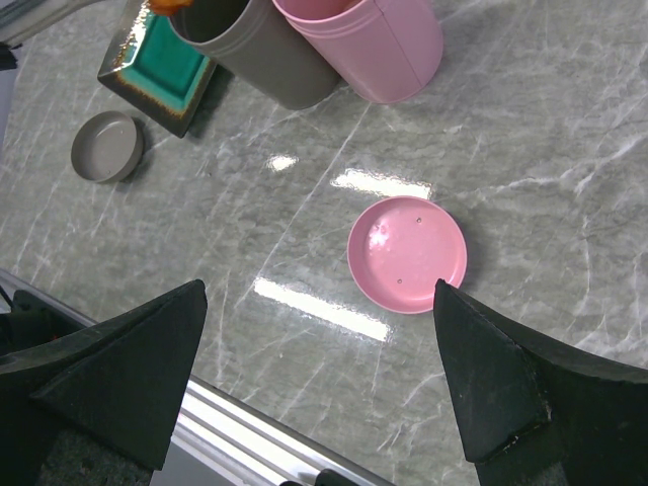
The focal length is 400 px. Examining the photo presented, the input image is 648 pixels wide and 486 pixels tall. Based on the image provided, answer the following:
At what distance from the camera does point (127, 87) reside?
56.4cm

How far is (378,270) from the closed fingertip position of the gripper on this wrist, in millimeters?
259

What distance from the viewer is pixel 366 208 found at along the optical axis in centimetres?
42.1

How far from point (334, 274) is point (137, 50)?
44.3 centimetres

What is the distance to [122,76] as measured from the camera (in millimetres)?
572

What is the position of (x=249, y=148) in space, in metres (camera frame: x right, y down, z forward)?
(-0.101, -0.114, 0.490)

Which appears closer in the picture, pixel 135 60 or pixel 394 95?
pixel 394 95

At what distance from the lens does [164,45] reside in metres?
0.548

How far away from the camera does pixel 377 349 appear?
408 millimetres

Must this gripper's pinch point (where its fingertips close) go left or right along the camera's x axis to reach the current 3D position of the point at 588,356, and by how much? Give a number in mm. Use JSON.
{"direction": "right", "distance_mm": 58}

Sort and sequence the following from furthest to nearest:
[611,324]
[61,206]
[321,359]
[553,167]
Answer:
[61,206] > [321,359] > [553,167] > [611,324]

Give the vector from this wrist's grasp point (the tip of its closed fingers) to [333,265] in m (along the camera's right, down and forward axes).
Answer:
(0.008, 0.009, 0.285)

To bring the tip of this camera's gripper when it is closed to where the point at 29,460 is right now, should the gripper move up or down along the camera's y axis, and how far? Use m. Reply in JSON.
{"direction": "down", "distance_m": 0.019}

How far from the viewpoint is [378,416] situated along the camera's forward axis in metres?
0.404

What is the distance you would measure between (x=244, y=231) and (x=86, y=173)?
0.918ft

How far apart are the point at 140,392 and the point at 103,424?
16 mm

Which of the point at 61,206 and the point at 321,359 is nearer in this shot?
the point at 321,359

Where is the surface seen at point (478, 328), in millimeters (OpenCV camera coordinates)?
(38, 23, 102)

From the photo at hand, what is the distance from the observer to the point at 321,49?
0.325 meters

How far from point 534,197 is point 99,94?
638mm

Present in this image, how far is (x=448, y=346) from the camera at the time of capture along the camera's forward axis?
0.129 meters

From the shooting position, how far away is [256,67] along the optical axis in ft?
1.196

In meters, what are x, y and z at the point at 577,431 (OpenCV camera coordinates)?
(0.038, 0.030, 0.061)

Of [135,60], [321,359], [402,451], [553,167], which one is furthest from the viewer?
[135,60]

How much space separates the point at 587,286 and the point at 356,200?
0.741 feet

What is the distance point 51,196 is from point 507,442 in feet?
2.558

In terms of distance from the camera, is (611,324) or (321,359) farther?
(321,359)
